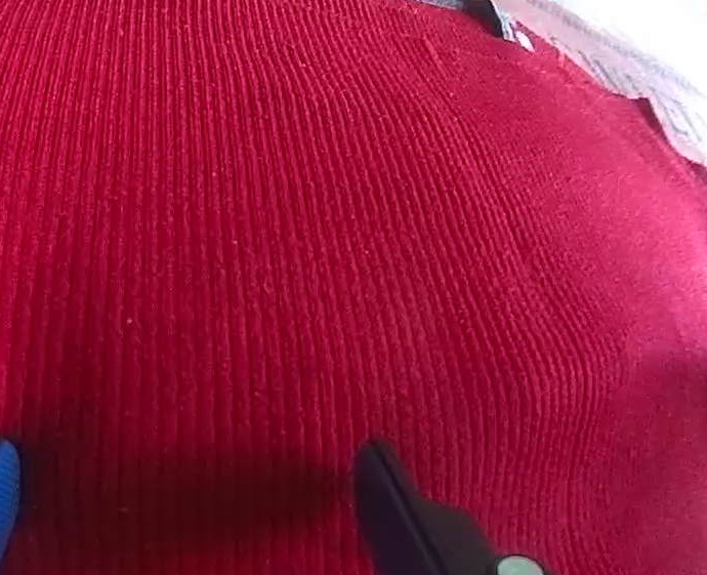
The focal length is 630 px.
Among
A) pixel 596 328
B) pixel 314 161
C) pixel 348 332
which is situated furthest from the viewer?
pixel 596 328

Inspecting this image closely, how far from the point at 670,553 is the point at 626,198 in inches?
5.76

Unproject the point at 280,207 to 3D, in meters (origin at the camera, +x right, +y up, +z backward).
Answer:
(-0.017, 0.019, -0.150)

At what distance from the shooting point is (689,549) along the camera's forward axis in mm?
183

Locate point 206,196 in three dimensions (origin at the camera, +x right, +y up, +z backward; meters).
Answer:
(-0.033, 0.021, -0.141)

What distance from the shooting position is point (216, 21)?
7.17 inches

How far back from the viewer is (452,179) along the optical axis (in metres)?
0.19

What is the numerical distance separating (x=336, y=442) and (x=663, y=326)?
0.510 ft

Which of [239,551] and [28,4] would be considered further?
[28,4]

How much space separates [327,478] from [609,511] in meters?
0.10

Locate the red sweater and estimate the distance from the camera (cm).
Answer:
(214,278), 13.2 cm

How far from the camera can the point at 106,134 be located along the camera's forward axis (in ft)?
0.44

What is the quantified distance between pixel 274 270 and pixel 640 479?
0.14m

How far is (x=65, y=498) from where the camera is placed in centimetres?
9.8

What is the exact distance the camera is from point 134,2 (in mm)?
167

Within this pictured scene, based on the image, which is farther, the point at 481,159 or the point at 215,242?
the point at 481,159

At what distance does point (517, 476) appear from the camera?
15.5 cm

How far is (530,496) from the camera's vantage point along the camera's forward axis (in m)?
0.15
